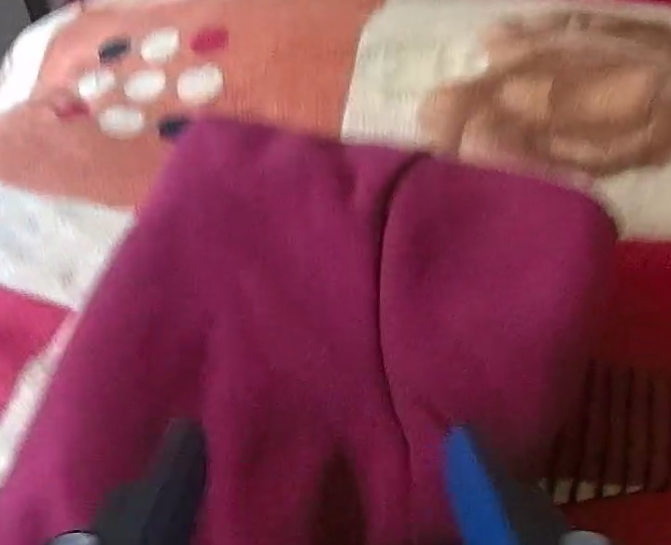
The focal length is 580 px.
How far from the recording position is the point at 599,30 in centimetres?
32.8

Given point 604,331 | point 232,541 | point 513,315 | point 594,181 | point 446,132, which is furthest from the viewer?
point 446,132

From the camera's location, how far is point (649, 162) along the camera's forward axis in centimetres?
27.0

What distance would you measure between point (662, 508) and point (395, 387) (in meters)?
0.120

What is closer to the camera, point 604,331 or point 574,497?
point 574,497

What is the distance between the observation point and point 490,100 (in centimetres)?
31.8

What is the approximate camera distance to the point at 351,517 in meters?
0.139

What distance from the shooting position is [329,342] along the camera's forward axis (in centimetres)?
17.5

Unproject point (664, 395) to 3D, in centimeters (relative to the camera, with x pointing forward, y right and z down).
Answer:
(20.5, 13.5, 4.9)

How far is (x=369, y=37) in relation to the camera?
0.365 meters

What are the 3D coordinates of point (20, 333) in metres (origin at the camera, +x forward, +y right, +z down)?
(0.284, -0.174, 0.033)

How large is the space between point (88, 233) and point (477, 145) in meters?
0.238

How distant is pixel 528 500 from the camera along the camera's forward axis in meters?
0.084

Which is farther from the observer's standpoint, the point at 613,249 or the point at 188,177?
the point at 188,177

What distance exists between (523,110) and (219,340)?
220mm

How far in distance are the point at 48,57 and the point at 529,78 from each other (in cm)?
45.1

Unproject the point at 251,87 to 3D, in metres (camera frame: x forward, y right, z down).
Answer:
(0.386, -0.058, -0.130)

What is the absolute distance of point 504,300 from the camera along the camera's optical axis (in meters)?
0.169

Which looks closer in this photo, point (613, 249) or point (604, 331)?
point (613, 249)

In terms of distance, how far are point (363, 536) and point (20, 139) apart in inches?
16.10

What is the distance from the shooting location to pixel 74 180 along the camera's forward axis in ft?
1.206

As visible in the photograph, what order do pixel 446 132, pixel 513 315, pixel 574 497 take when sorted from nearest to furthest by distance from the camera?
pixel 513 315 → pixel 574 497 → pixel 446 132

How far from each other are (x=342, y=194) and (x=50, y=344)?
178mm
